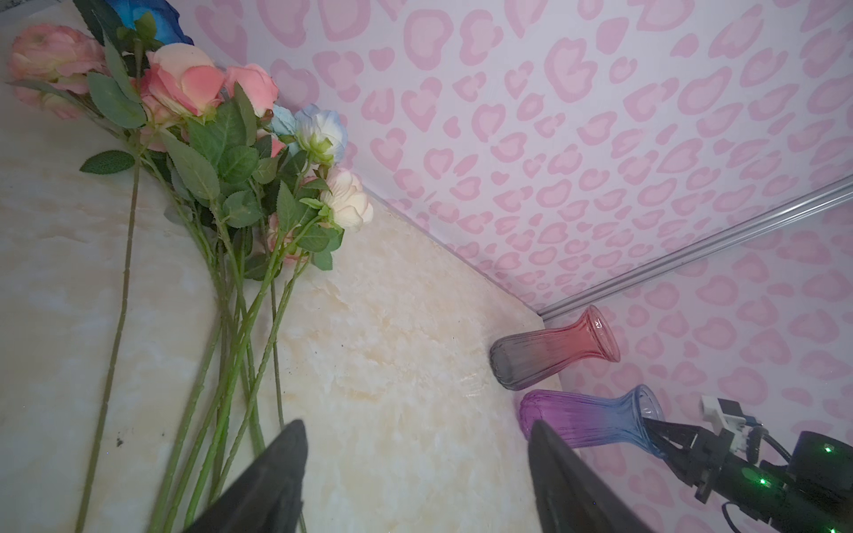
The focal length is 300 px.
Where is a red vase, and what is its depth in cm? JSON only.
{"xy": [525, 356], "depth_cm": 57.7}
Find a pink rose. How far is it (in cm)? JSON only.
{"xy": [253, 78], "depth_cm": 32.5}
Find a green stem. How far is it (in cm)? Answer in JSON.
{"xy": [137, 163], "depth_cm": 28.3}
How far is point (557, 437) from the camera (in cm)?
8.1
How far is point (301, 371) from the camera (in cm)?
34.2
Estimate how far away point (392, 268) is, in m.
0.54
